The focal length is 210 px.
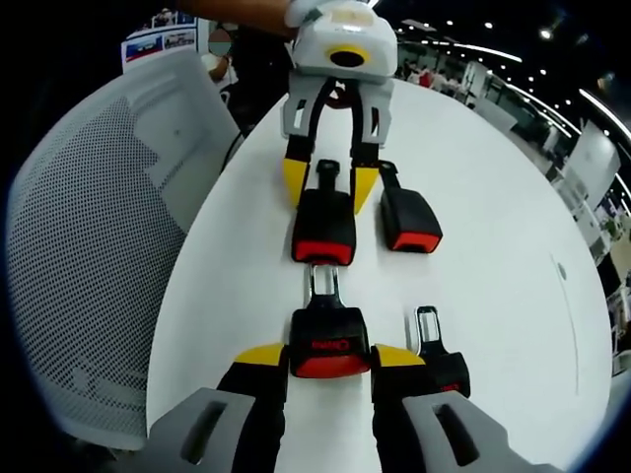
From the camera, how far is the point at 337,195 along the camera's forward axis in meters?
0.196

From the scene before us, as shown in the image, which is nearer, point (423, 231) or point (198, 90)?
point (423, 231)

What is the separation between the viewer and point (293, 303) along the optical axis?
162 millimetres

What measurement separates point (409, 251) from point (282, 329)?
0.456 feet

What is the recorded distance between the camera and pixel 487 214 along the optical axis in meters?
0.256

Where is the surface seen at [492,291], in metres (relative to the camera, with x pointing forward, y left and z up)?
(0.179, -0.197, -0.054)

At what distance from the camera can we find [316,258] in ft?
0.572

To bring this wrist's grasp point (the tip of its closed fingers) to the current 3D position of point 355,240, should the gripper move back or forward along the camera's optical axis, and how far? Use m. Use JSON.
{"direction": "forward", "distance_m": 0.043}

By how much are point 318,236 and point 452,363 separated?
141 mm

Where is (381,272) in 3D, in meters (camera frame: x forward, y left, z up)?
(0.184, -0.054, -0.025)

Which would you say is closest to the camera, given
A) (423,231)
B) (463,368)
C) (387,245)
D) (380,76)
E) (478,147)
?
(463,368)

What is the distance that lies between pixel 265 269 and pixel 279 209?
0.072 meters

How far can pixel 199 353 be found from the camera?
12.7cm

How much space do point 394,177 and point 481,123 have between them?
0.928m

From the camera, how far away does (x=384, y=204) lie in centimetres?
21.5

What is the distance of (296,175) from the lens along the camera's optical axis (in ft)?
0.607

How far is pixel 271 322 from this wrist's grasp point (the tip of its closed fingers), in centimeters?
5.0

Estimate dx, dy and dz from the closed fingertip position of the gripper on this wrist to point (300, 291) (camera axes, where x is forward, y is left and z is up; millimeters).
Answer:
(42, 22, 24)

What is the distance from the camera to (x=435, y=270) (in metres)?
0.190

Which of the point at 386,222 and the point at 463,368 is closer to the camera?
the point at 463,368

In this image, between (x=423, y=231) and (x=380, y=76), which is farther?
(x=423, y=231)

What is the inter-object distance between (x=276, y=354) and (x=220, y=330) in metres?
0.077

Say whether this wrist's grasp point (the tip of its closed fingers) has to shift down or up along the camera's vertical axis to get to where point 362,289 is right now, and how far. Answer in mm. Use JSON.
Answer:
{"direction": "up", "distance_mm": 24}

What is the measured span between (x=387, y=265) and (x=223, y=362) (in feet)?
0.540

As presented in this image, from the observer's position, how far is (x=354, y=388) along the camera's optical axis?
126mm

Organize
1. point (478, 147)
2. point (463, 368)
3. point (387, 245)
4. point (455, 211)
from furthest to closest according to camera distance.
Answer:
point (478, 147) > point (455, 211) > point (387, 245) > point (463, 368)

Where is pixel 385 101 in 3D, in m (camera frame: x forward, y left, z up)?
(0.154, -0.058, 0.133)
